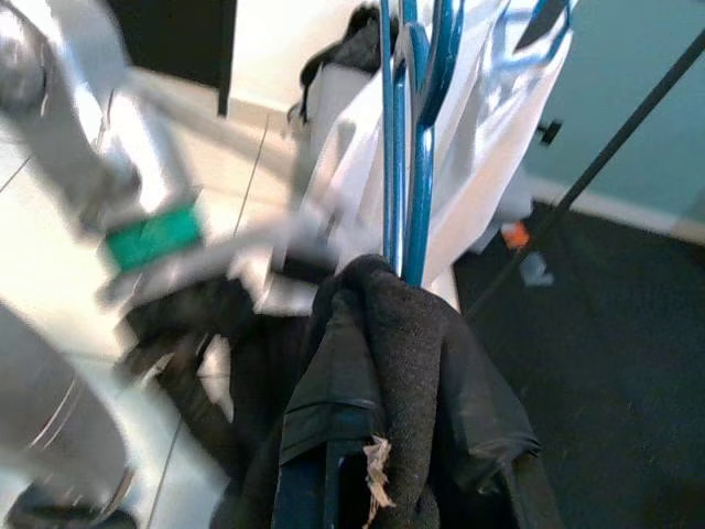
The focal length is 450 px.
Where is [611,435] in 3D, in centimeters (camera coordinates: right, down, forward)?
(59.3, 39.8, 101.3)

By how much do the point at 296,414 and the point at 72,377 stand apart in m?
0.378

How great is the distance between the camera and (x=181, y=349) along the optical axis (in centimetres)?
23.1

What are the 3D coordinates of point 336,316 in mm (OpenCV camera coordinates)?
(-3, 11, 88)

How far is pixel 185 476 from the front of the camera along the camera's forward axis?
2.721 feet

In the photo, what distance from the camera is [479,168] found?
1.905ft

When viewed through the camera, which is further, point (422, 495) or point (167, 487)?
point (167, 487)

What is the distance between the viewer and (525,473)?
0.206ft

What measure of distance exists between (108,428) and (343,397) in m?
0.447

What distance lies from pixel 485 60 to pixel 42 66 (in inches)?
15.57

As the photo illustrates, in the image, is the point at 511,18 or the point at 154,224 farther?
the point at 511,18

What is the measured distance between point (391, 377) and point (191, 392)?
0.182 m

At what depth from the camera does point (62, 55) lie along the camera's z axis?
8.68 inches

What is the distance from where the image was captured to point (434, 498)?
6.6 cm

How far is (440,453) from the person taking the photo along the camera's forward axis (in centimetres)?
6.5

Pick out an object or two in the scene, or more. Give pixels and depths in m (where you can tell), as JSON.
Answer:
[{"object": "garment", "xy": [407, 374], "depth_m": 0.070}, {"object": "blue wires", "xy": [407, 165]}]

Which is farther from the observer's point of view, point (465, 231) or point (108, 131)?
point (465, 231)

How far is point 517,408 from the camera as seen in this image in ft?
0.232
